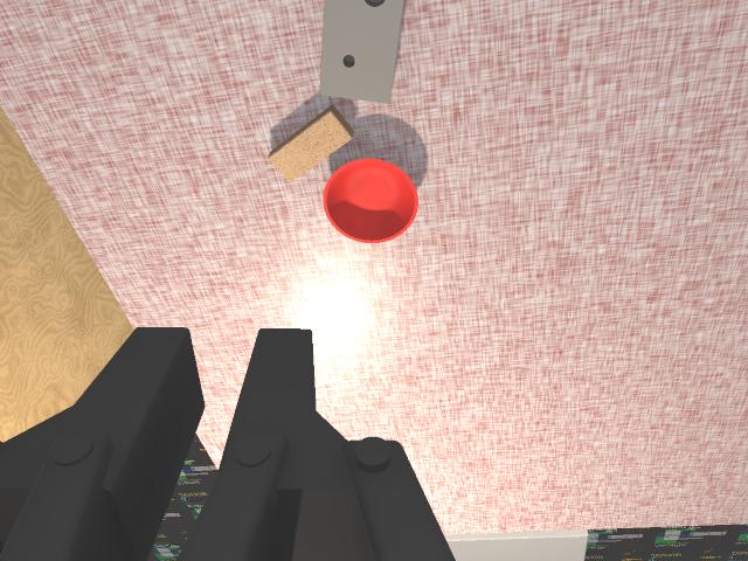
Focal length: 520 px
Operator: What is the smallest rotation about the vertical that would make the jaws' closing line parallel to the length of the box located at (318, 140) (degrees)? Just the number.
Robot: 38
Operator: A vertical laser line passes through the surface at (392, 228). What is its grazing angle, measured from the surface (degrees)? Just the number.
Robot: 33
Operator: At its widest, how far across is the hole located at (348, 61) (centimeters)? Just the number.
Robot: 0.9
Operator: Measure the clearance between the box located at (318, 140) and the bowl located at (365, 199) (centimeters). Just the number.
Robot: 1.3
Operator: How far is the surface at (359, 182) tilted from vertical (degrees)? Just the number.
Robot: 89
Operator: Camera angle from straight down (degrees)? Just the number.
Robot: 37
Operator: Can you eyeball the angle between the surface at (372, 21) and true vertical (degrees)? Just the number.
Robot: 90
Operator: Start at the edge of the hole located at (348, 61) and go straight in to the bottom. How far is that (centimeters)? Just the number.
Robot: 1.5
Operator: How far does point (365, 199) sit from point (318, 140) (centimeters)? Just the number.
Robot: 6.8
